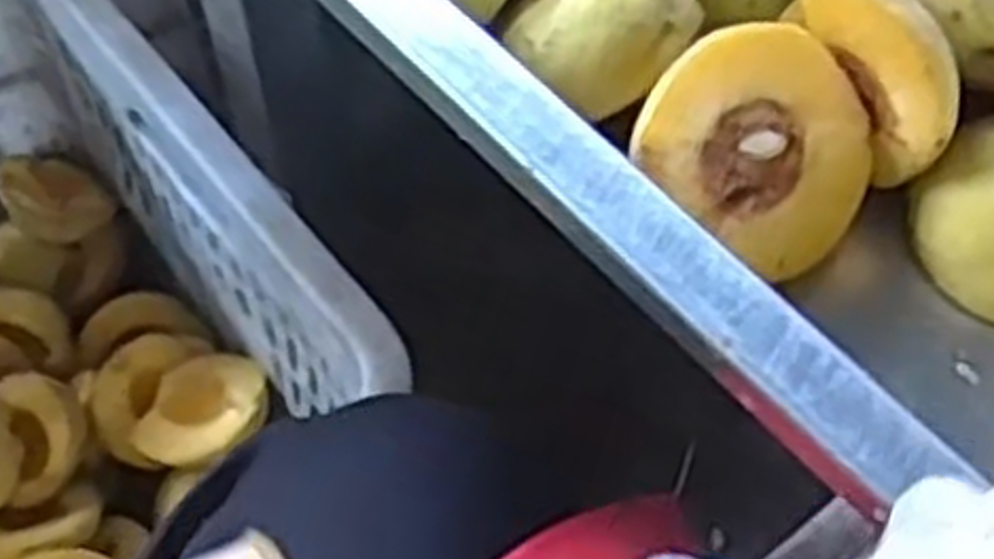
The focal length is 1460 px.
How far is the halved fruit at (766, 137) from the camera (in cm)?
41.0
